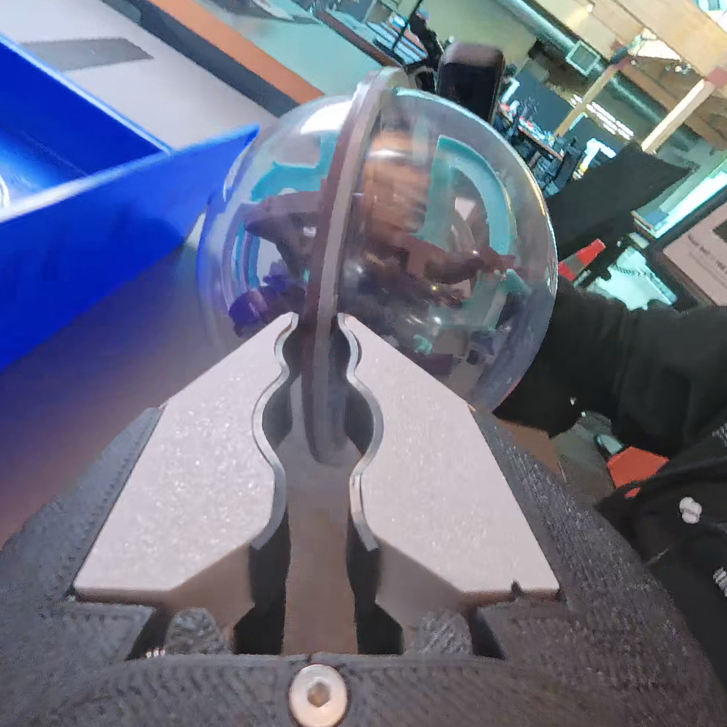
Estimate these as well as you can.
| sensor-to-maze ball seen at (375, 242) distance (cm) | 16 |
| range to the black sleeve seen at (683, 362) (cm) | 47 |
| depth at the spot at pixel (703, 345) (cm) | 46 |
| dist the black sleeve seen at (683, 362) to the maze ball seen at (375, 242) (cm) | 42 |
| farther item, the spot at pixel (446, 284) vs the spot at pixel (167, 408) | spot at pixel (446, 284) |
| the spot at pixel (588, 318) depth estimate (cm) | 50 |
| deeper of the spot at pixel (461, 599) and the spot at pixel (95, 333) | spot at pixel (95, 333) |
| the spot at pixel (596, 604) camera range (cm) | 7 |
